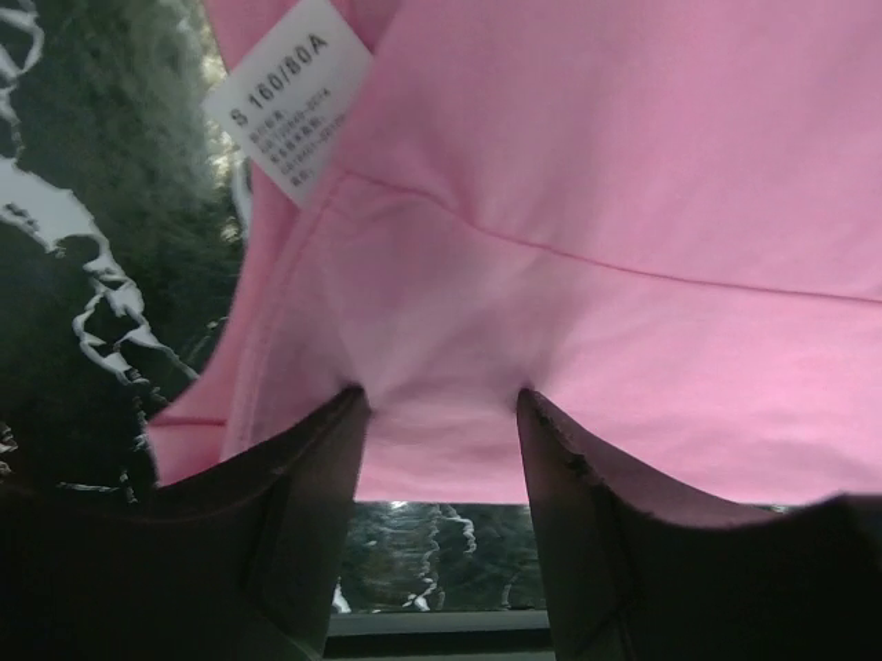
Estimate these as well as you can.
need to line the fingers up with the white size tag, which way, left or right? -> left
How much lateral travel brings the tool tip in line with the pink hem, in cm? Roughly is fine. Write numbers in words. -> right: four centimetres
